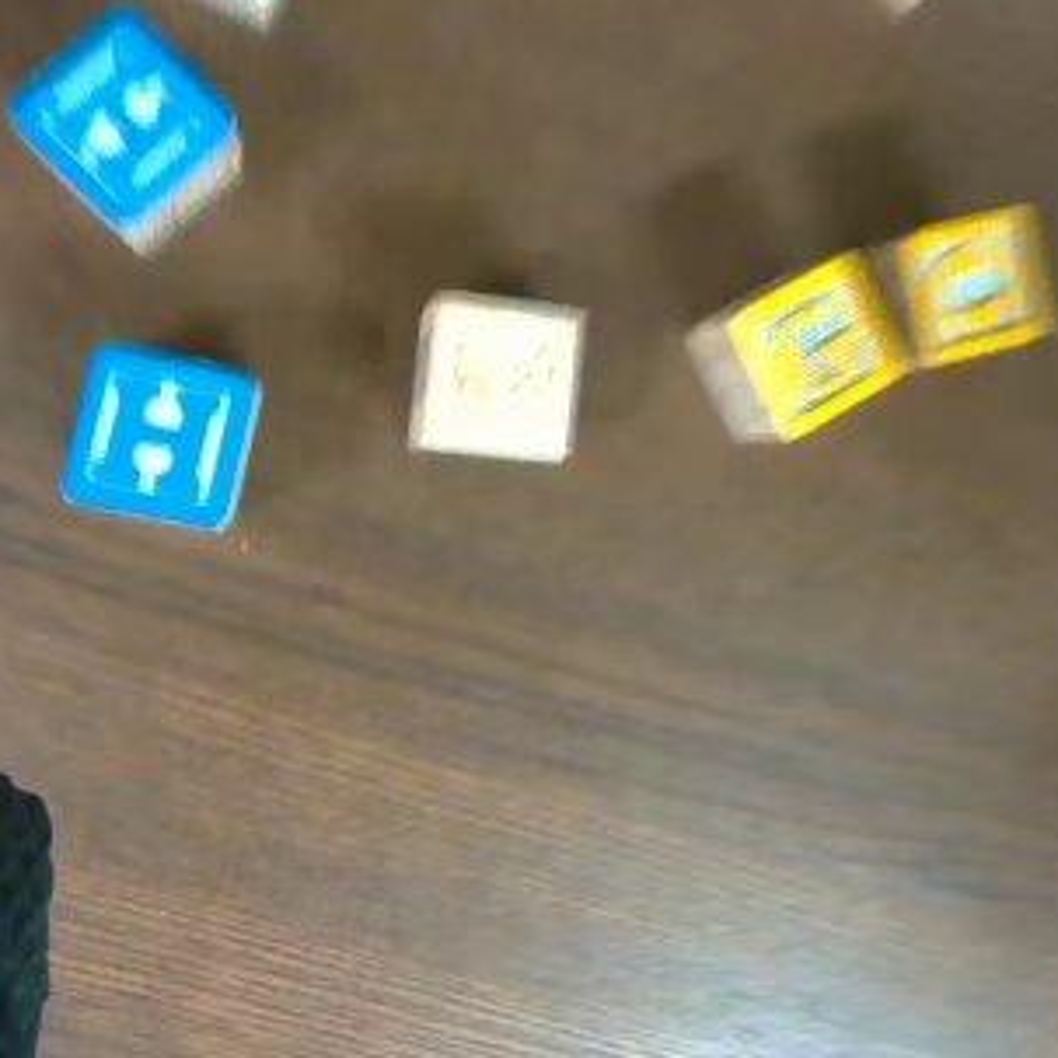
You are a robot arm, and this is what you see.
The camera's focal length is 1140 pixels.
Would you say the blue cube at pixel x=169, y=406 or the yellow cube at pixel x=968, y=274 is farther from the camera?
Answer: The yellow cube, it's more distant.
